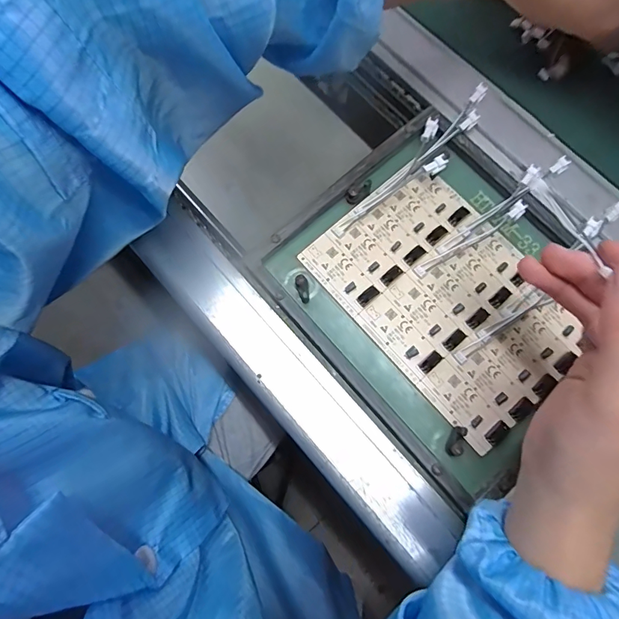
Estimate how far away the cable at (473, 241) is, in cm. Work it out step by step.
Endpoints: (417, 275), (527, 205)
Physical span ≈ 9.9 cm
Span in the image = sqrt((527 - 417)^2 + (275 - 205)^2) = 130 px
Focal length ≈ 400 px
Depth = focal length * physical span / span in the image = 400 * 9.9 / 130 = 30.5 cm
